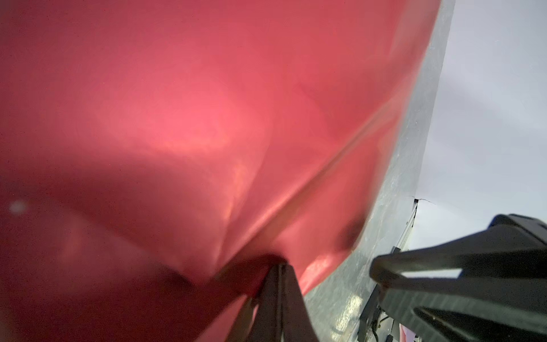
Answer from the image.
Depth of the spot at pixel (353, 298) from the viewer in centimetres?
22.2 cm.
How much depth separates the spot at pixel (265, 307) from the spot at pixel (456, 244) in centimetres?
3.9 cm.
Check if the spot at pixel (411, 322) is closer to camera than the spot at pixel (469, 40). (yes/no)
Yes.
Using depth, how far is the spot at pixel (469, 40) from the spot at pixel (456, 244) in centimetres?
53.8 cm.
